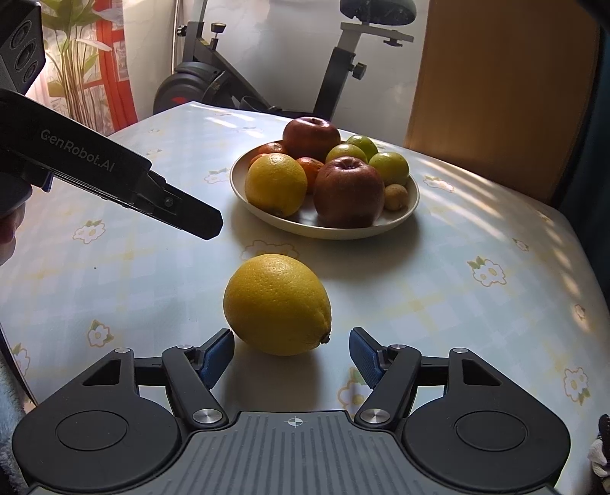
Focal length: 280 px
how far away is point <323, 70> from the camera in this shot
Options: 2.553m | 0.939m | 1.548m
0.939m
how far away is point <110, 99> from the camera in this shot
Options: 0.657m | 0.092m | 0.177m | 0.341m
0.657m
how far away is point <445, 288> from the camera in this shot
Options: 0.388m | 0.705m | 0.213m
0.213m
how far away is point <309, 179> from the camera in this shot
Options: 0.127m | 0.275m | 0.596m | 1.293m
0.275m
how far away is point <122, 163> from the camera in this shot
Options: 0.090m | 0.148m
0.090m
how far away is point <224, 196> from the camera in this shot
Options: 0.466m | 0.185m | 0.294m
0.294m
